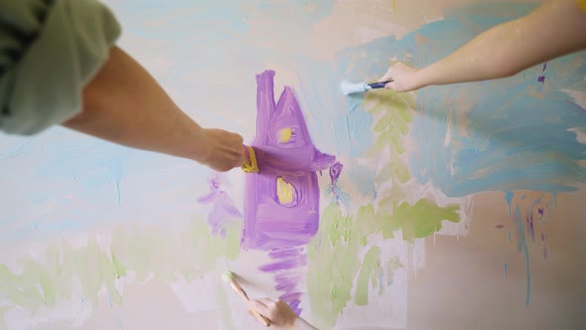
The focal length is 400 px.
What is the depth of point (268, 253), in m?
1.35
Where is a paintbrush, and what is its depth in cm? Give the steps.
Location: (361, 86)
Opposite edges: (340, 88), (391, 81)
Size in the image = sqrt((391 - 340)^2 + (88 - 81)^2) = 51 px
Actual size: about 17.0 cm
Distance from the camera = focal length * actual size / size in the image = 400 * 17.0 / 51 = 133.3 cm
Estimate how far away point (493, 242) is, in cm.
139.2
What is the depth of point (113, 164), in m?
1.28
